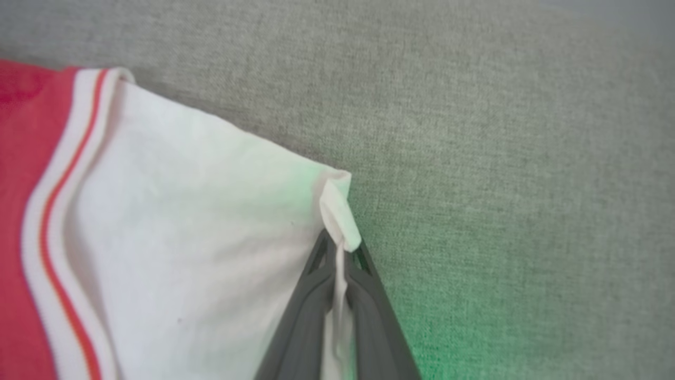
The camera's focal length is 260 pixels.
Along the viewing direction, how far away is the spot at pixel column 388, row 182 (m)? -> about 0.108 metres
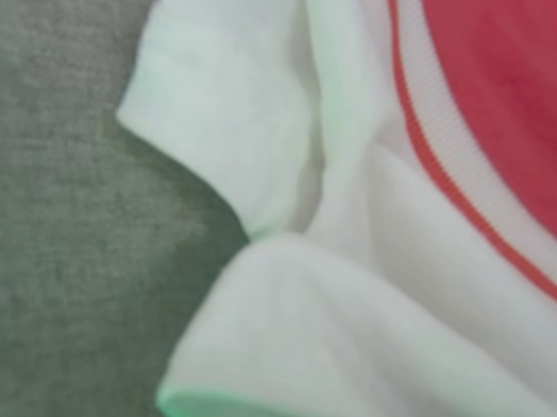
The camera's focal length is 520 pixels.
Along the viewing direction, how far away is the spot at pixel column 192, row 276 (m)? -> about 0.074 metres
